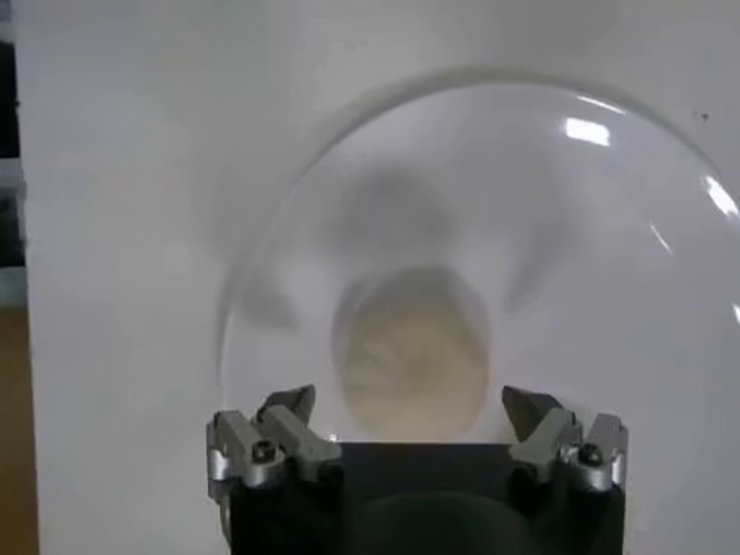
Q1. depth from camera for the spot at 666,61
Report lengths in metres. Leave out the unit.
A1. 0.293

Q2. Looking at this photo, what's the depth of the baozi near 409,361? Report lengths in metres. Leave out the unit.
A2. 0.278

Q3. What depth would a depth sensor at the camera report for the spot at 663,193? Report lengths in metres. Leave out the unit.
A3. 0.276

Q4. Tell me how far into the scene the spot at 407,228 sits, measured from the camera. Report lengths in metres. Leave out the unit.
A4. 0.276

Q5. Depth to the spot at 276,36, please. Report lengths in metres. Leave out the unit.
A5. 0.285

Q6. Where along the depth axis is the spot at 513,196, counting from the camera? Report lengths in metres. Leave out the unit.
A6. 0.279

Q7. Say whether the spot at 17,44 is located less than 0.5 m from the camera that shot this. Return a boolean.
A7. True

